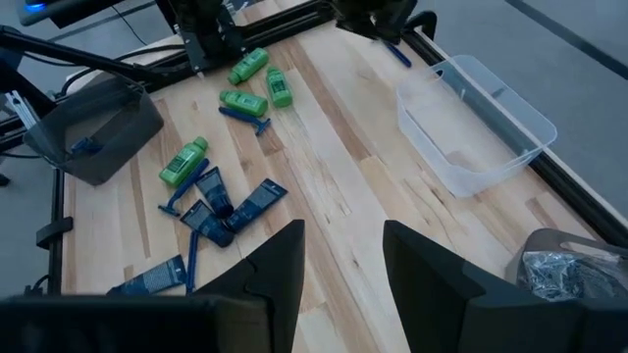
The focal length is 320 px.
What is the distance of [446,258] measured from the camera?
7.5cm

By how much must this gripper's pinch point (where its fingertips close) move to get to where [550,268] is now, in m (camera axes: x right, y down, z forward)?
(0.252, 0.082, 0.242)

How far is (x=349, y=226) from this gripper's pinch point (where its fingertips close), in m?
0.37

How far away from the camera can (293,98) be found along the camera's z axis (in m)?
0.62

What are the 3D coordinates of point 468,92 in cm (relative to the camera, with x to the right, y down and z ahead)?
(26.2, -14.4, 54.0)

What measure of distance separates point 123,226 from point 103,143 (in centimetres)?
20.7

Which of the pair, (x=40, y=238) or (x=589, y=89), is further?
(x=589, y=89)

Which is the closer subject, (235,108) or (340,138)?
(340,138)

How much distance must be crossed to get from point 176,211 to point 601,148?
1783mm

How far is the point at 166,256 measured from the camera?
19.19 inches

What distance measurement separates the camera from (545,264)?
0.35 m

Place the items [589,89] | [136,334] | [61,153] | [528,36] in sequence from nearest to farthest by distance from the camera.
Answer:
[136,334], [61,153], [589,89], [528,36]

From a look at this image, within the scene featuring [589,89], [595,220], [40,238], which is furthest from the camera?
[589,89]

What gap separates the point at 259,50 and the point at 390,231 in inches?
26.00

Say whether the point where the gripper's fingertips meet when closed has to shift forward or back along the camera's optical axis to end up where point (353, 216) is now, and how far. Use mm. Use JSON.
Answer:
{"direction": "forward", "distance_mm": 371}

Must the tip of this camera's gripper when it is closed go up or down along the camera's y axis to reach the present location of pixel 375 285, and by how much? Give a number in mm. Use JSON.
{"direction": "down", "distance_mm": 126}

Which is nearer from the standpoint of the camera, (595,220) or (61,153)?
(595,220)

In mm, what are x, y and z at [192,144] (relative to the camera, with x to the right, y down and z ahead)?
(-216, -58, 566)

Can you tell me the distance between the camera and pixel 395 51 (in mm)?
646

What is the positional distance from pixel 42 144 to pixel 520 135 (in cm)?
79.4

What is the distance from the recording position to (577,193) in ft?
1.44

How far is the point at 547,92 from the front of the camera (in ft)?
5.39

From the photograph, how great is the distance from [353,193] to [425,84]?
263 mm

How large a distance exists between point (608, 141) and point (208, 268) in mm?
1813

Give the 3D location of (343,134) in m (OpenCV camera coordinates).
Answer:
(0.052, -0.075, 0.562)

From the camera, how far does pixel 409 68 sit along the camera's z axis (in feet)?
2.04

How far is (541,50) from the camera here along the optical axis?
5.937ft
